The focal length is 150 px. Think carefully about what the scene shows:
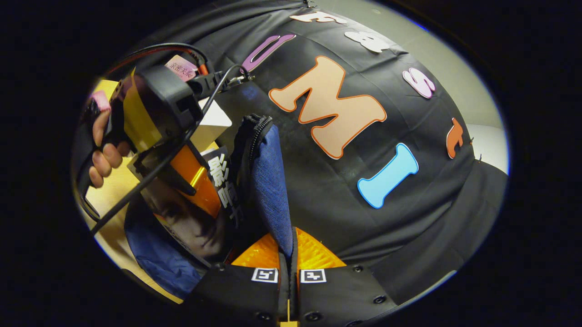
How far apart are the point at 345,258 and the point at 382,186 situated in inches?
17.92

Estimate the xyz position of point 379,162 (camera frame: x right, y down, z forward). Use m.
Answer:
(0.330, -0.021, 0.469)

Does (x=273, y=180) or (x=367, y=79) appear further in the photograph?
(x=367, y=79)

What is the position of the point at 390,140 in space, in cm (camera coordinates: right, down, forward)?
(37.4, -11.4, 44.2)

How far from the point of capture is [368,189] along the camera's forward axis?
493mm

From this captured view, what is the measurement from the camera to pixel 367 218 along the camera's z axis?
20.05 inches

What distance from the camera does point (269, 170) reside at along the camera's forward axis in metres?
0.09

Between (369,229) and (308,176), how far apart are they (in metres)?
0.39

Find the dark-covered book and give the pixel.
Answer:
[200, 225]

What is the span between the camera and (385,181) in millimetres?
476

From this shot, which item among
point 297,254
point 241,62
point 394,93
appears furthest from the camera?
point 241,62

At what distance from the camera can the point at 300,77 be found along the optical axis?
438 millimetres

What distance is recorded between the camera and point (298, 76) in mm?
450

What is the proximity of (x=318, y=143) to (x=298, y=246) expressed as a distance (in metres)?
0.44

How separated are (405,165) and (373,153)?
169mm

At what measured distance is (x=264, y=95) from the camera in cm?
50.2

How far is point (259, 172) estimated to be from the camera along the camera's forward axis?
8.6cm

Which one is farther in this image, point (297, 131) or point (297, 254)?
point (297, 131)
